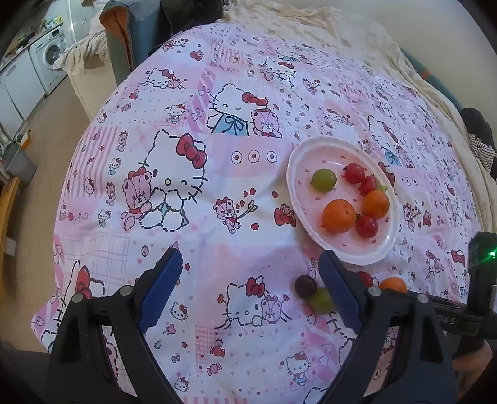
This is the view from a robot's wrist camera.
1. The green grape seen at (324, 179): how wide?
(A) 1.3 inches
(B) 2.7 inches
(A)
